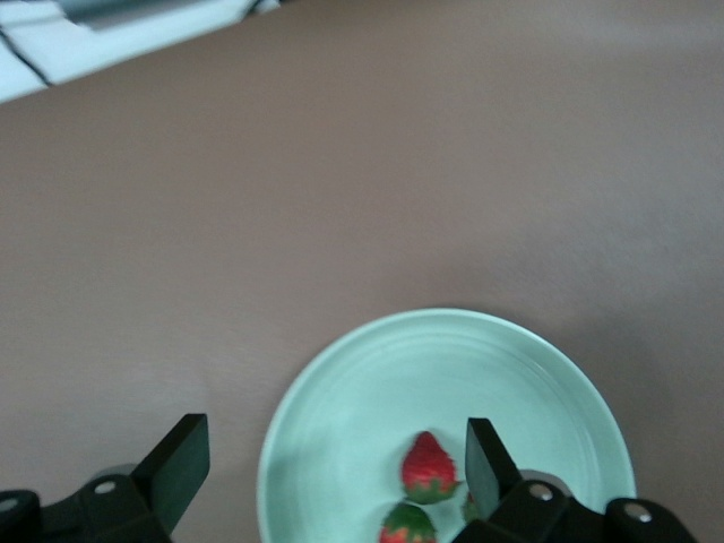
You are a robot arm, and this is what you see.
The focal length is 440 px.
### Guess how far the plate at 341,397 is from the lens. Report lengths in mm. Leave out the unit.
259

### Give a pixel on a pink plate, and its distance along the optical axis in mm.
not in the image

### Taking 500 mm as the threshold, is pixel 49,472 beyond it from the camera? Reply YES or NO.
NO

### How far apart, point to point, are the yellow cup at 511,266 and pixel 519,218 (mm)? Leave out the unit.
no yellow cup in this image

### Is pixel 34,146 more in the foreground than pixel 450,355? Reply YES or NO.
NO

